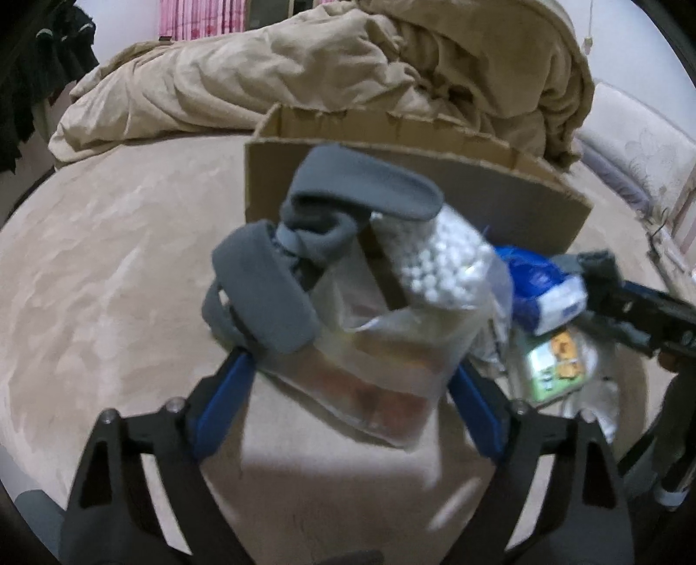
- real distance the green packet near (x=557, y=360) to the spot at (x=430, y=60): 426 millimetres
- real distance the box near (x=522, y=196) to the spot at (x=304, y=258): 134 millimetres
- real distance the spot at (x=156, y=266) to the tissue pack near (x=544, y=291): 225 millimetres
- real distance the spot at (x=287, y=206) to the spot at (x=500, y=96): 430 millimetres
- real distance the spot at (x=514, y=196) to the spot at (x=380, y=209): 103 millimetres
- the spot at (x=500, y=96) or the box near (x=522, y=196) nearer camera: the box near (x=522, y=196)
